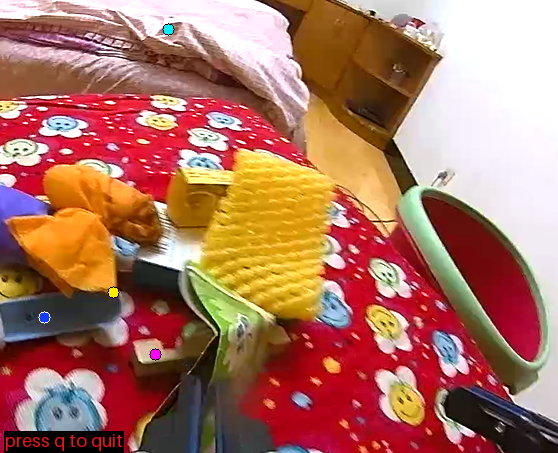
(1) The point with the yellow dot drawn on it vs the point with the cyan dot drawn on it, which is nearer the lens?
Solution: the point with the yellow dot drawn on it
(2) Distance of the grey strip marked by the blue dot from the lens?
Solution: ~0.130 m
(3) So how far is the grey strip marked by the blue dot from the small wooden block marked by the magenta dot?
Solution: ~0.050 m
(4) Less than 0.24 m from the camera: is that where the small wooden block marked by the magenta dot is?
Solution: yes
